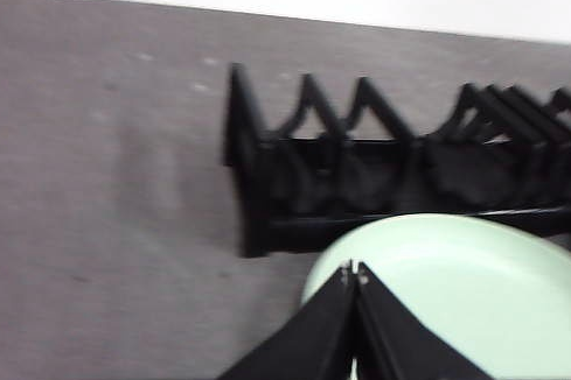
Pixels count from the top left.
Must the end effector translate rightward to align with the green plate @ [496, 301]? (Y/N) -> Y
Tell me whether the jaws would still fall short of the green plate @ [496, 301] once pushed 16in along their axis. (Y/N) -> N
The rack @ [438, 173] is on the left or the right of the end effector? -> right
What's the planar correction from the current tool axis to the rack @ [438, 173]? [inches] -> 2.7in right, then 3.1in down
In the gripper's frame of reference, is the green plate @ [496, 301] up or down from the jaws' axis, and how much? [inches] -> 4.7in down
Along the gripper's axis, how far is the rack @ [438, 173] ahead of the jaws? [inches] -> about 11.4in
